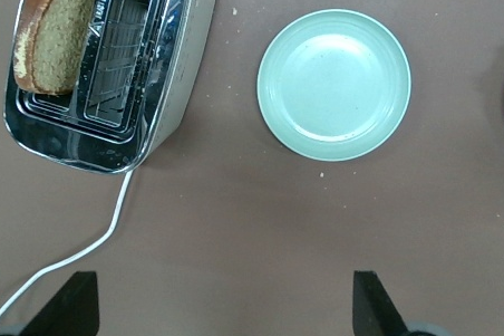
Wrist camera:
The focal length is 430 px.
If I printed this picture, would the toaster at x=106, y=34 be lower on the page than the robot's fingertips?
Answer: no
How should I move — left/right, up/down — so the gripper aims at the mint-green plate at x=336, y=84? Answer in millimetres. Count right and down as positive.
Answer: (+119, -68)
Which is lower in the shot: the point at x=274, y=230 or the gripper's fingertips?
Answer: the gripper's fingertips
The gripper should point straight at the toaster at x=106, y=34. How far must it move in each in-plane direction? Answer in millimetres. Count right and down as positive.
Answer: (-131, -118)
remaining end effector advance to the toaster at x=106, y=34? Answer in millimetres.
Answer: 257
